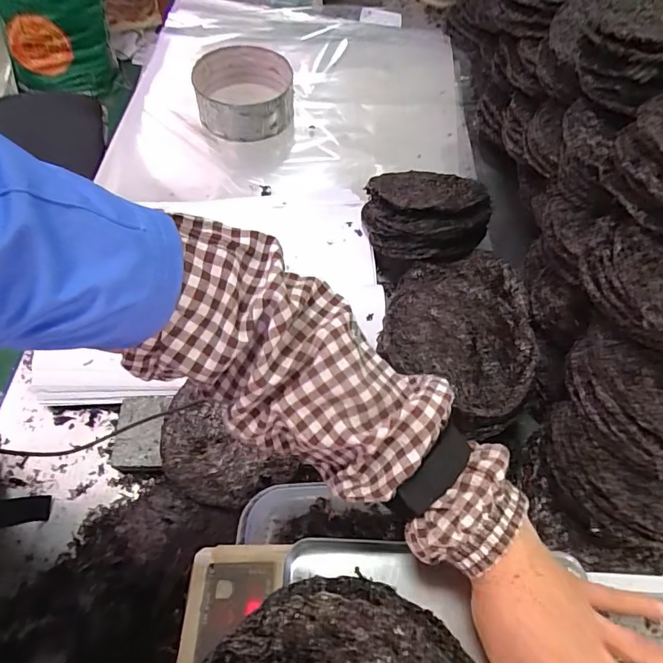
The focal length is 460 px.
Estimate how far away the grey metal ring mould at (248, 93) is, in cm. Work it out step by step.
Opposite edges: (194, 92), (293, 92)
Physical span ≈ 21.5 cm
Apparent span = 293 - 194 = 99 px
Depth = focal length × physical span / apparent span = 460 × 21.5 / 99 = 99.9 cm
